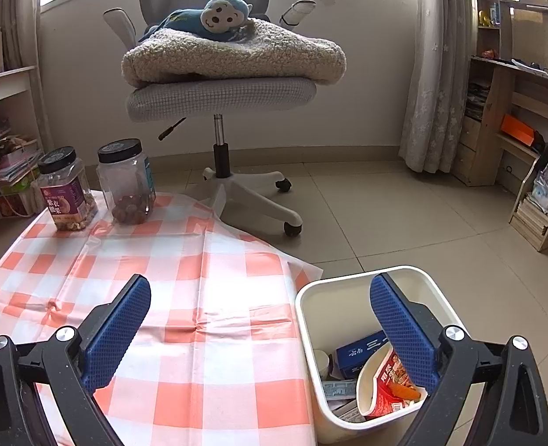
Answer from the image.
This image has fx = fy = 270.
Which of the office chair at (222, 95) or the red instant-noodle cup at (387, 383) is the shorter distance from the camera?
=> the red instant-noodle cup
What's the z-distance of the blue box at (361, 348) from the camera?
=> 46.3 centimeters
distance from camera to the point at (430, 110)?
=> 107.2 centimeters
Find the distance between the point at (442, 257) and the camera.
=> 80.4 centimeters
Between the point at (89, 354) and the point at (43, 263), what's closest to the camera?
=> the point at (89, 354)
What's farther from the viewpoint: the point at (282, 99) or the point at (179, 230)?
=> the point at (282, 99)
